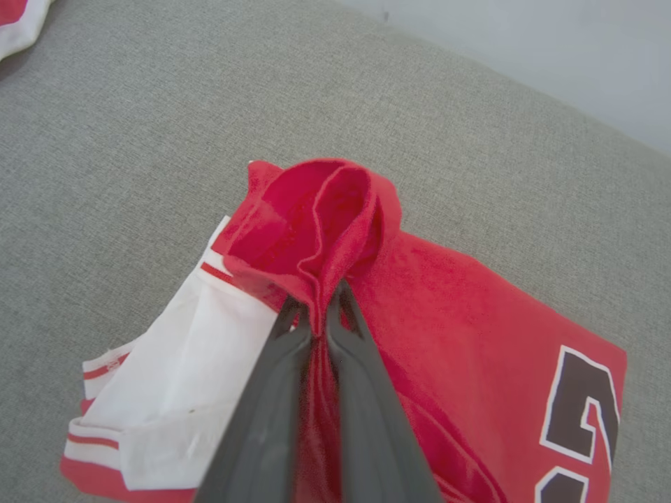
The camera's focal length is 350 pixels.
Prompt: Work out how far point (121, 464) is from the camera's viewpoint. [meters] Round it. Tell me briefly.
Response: The camera is separated from point (121, 464) by 0.13 m.

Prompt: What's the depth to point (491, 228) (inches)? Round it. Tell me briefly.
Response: The range from the camera to point (491, 228) is 8 in.

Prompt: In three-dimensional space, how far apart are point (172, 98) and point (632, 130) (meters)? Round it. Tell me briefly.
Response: The actual distance between point (172, 98) and point (632, 130) is close to 0.51 m.

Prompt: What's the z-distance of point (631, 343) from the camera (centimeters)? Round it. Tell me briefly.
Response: Point (631, 343) has a depth from the camera of 20 cm.

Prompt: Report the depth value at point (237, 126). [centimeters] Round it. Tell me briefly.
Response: The camera sees point (237, 126) at a depth of 21 cm.

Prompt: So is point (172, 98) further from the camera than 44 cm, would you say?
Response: No.

